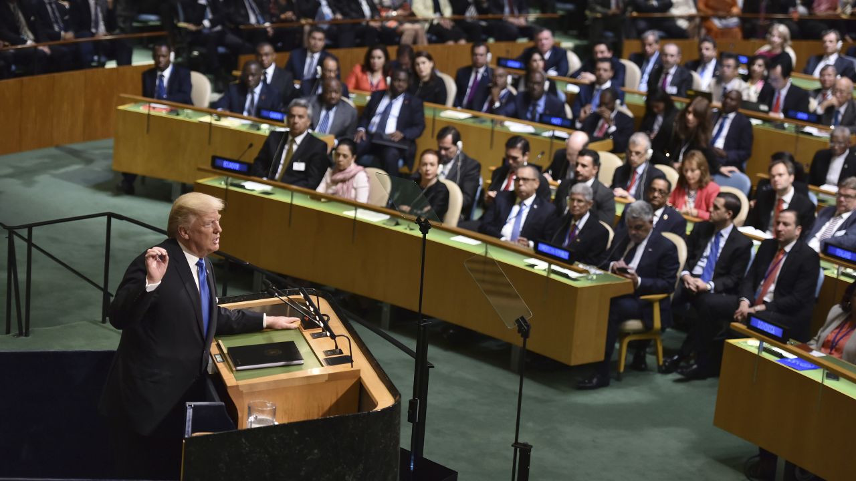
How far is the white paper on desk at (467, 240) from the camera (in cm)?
1368.7
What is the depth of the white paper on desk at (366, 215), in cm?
1443.7
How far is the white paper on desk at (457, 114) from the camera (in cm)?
1995.3
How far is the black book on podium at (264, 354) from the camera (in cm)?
743.4
